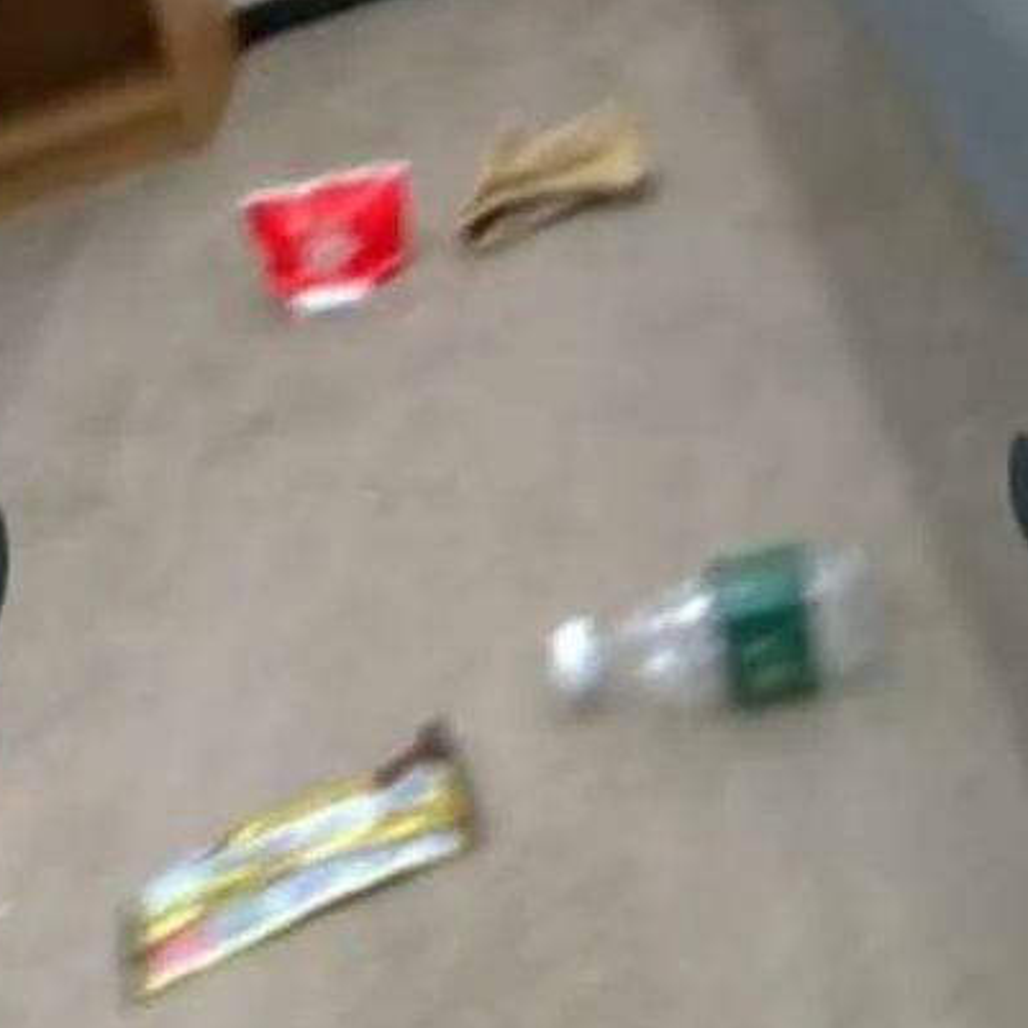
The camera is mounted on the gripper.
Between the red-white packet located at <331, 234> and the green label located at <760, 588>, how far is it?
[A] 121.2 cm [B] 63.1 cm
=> B
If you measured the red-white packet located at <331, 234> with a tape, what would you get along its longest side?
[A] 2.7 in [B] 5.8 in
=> B
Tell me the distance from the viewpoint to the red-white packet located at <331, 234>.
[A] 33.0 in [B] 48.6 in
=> B
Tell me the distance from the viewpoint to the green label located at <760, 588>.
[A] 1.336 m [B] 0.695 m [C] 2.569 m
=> B
